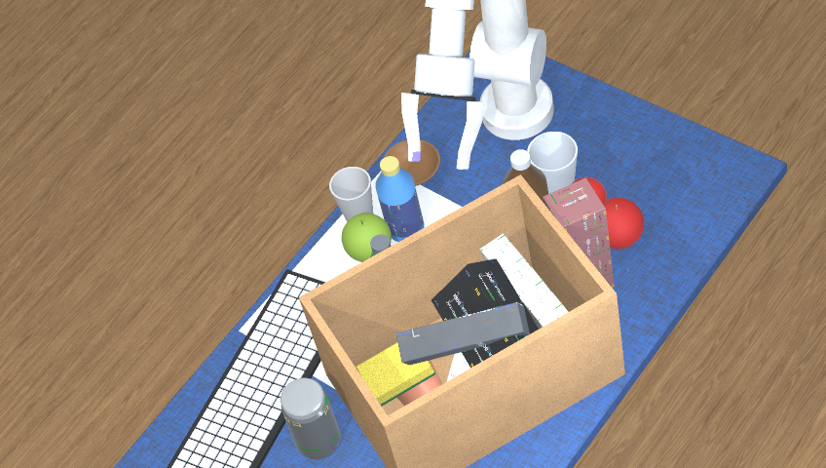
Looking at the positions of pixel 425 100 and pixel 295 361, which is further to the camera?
pixel 425 100

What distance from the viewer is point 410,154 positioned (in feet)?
9.01

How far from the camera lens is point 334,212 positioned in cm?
303.5

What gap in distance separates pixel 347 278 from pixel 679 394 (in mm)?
1181

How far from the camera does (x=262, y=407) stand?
2.82 m

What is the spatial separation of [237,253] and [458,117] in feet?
3.42

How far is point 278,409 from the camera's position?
280.9 cm

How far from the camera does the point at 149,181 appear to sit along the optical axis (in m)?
4.17

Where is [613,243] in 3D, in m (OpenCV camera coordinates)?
(0.312, 0.014, 2.868)

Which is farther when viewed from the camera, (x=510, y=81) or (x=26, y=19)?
(x=26, y=19)

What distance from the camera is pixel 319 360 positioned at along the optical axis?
2862 mm

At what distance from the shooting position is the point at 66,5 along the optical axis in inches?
178.77

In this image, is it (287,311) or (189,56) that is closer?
(287,311)

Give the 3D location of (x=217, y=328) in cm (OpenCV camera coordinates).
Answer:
(-41.5, 20.0, 391.1)

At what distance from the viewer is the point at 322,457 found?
275.9cm

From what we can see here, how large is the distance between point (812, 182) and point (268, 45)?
1.32 m

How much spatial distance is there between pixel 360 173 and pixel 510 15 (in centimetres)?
35.5

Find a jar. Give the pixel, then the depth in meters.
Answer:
(310, 418), 2.673 meters

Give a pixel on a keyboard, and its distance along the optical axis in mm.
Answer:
(254, 385), 2841 mm
